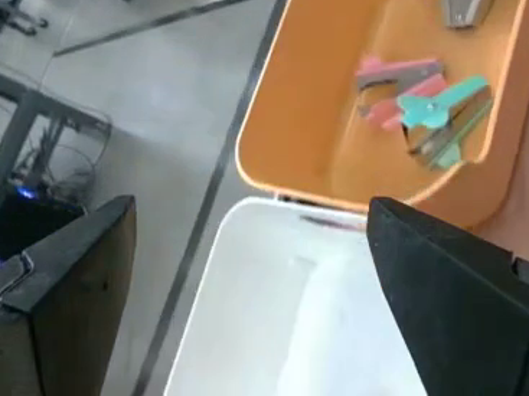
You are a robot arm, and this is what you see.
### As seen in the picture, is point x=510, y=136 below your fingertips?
No.

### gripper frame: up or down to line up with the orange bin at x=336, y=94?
Shift down.

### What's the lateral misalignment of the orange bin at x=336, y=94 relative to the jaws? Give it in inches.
Roughly 2.8 inches to the right.

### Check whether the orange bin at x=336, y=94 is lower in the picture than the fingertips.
No.

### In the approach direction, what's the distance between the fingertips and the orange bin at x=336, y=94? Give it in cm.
Around 23.2 centimetres forward.

